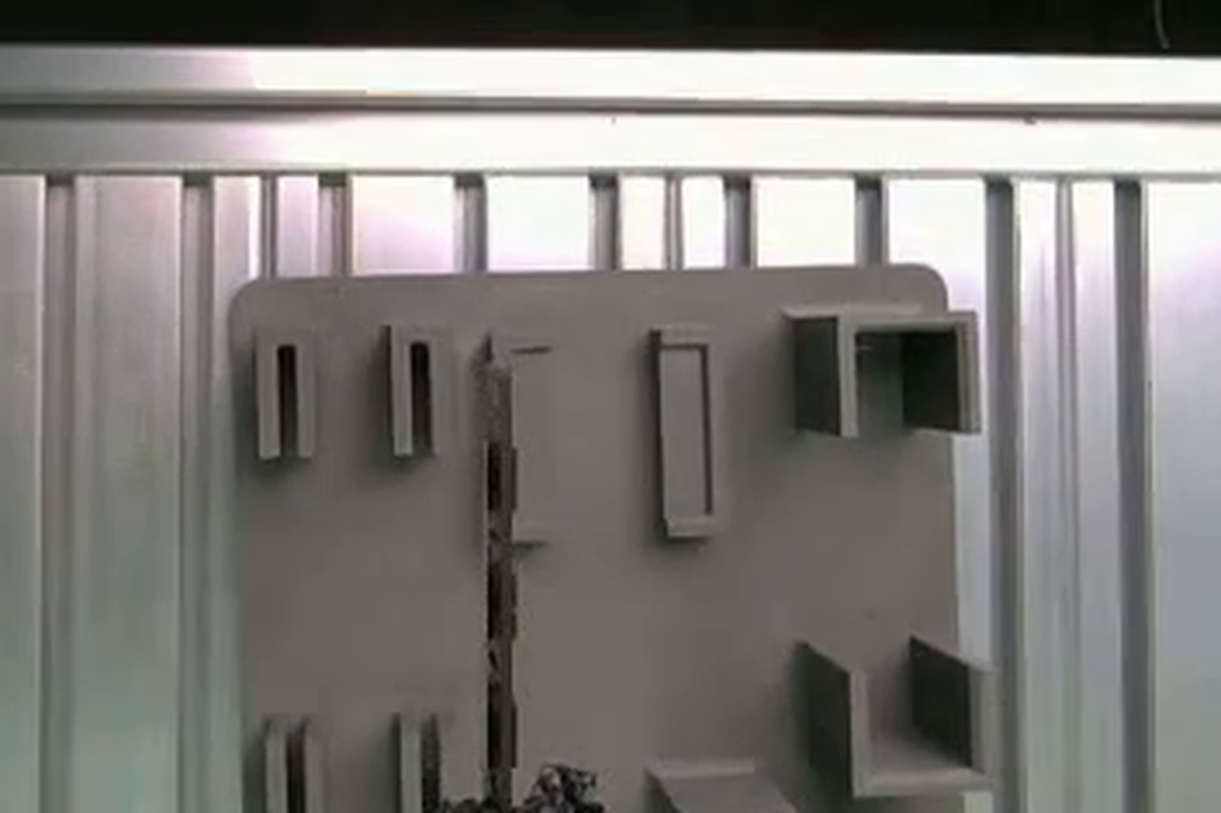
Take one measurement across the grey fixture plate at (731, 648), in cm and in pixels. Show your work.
Real size: about 20.5 cm
Opposite edges: (243, 634), (956, 615)
Size in pixels = sqrt((956 - 243)^2 + (634 - 615)^2) = 713 px
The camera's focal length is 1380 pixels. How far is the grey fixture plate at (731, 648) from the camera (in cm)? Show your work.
Depth = focal length * real size / size in pixels = 1380 * 20.5 / 713 = 39.7 cm
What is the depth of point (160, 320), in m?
0.40
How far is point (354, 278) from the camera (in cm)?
39.3
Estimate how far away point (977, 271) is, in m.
0.41
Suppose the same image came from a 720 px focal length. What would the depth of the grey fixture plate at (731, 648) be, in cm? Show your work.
Depth = focal length * real size / size in pixels = 720 * 20.5 / 713 = 20.7 cm
